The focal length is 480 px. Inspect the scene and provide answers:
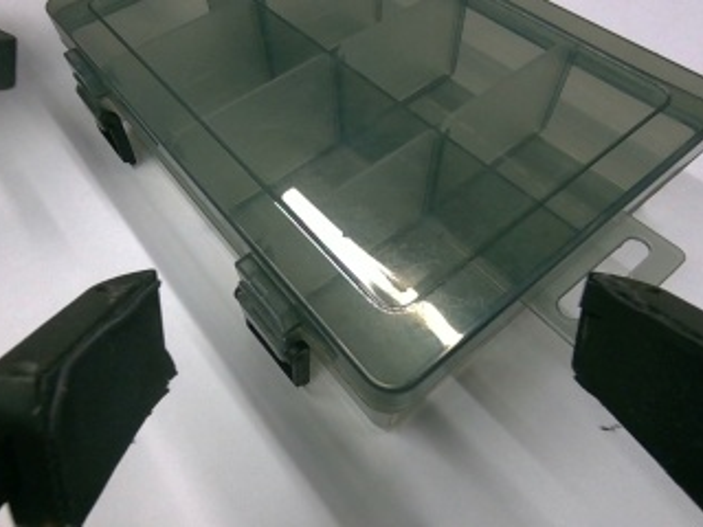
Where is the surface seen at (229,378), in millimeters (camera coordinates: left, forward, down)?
(38, 145, 35)

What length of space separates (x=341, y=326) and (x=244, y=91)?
141 millimetres

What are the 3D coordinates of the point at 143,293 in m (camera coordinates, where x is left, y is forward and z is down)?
(0.036, 0.081, 0.005)

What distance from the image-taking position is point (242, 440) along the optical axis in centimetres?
13.6

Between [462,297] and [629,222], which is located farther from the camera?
[629,222]

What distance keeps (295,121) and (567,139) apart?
10.6 cm

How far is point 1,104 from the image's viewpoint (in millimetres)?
215

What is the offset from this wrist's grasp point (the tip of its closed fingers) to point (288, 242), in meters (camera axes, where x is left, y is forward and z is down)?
(0.019, 0.002, -0.011)

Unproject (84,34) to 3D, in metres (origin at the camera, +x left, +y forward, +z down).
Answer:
(0.097, 0.168, -0.084)

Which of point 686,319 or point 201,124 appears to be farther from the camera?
point 201,124

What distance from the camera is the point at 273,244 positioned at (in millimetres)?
114

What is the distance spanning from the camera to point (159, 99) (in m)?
0.147

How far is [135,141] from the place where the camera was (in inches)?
7.72

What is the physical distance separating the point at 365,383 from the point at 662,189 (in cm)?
14.7

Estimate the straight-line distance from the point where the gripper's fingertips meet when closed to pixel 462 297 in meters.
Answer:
0.022

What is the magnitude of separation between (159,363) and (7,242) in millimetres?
131

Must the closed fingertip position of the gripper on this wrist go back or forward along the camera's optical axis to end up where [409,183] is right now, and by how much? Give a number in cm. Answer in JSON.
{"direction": "forward", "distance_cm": 3.5}

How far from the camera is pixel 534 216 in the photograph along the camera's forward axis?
121 millimetres

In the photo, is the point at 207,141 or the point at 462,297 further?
the point at 207,141

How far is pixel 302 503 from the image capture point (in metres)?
0.127

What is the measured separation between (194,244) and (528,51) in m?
0.142

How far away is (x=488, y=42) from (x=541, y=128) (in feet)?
0.131

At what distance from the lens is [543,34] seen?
0.552ft

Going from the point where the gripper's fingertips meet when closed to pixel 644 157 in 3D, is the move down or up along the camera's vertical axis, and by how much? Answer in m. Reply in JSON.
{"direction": "up", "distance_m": 0.035}

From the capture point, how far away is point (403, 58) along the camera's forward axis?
18.5 cm

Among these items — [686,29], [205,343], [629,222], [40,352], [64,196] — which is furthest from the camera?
[686,29]

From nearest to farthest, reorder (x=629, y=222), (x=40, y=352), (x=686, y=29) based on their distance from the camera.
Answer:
(x=40, y=352) < (x=629, y=222) < (x=686, y=29)
